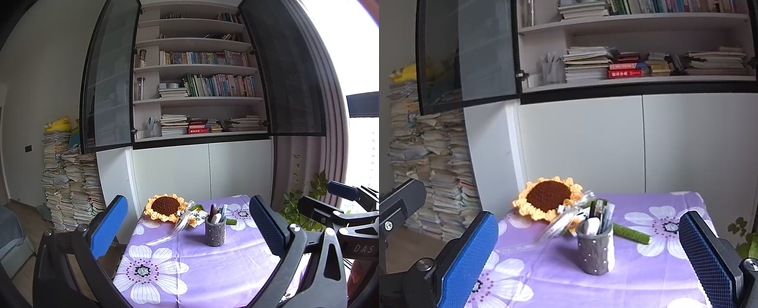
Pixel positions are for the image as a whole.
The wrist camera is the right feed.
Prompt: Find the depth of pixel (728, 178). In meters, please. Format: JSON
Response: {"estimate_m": 0.866}

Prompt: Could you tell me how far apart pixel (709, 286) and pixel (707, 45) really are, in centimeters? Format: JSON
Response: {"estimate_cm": 127.6}

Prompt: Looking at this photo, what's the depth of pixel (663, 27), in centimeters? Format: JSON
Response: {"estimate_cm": 97.5}

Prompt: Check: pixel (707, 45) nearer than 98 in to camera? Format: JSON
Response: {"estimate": true}

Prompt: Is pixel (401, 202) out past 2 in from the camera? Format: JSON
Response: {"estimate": true}

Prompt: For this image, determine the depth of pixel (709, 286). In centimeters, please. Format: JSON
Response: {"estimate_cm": 7.5}

